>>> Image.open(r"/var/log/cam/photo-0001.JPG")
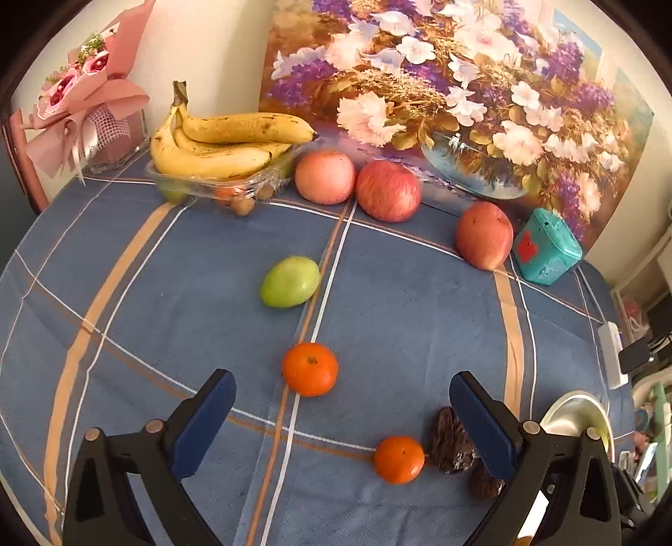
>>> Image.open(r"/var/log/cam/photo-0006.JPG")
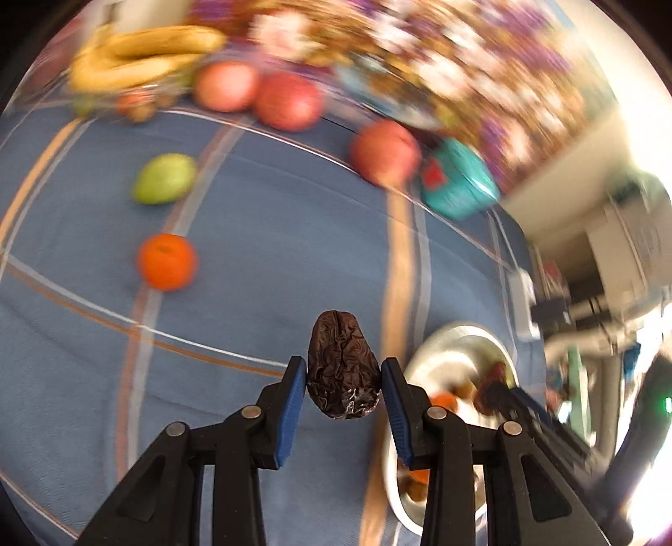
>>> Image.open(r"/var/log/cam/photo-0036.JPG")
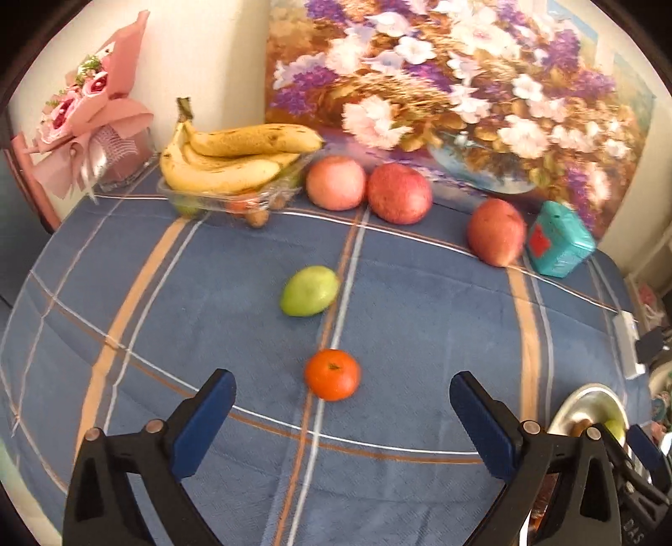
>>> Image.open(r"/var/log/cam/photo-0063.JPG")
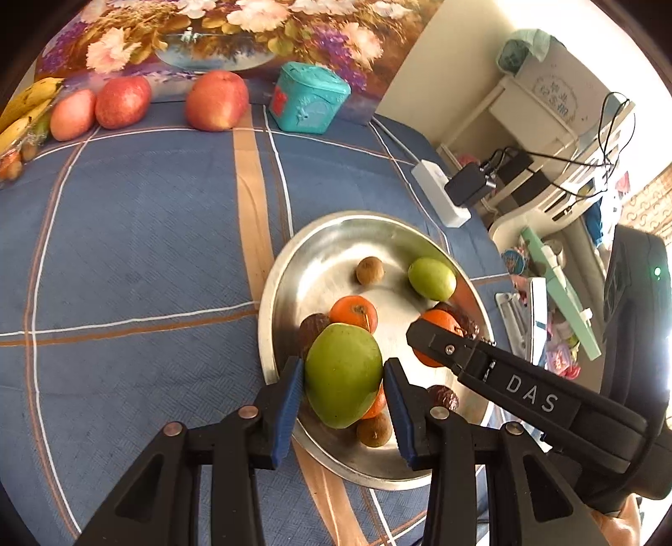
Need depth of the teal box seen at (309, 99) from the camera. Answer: 9.6 inches.
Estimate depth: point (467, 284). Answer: 10.2 inches.
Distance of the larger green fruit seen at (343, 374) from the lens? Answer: 4.3 inches.
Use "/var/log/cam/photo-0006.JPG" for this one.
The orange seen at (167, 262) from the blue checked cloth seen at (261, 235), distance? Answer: 3.3 inches.
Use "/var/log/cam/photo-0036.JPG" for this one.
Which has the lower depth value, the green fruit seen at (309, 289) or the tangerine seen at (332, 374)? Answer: The tangerine.
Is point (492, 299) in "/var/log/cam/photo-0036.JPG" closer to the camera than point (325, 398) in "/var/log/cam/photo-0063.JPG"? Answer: No.
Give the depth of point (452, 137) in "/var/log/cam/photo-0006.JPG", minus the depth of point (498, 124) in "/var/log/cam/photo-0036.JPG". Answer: 2.8 inches.
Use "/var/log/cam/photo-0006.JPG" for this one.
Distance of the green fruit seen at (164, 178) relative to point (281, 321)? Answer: 5.8 inches.
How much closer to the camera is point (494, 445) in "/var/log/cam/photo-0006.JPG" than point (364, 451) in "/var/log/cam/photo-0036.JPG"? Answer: 4.4 inches.
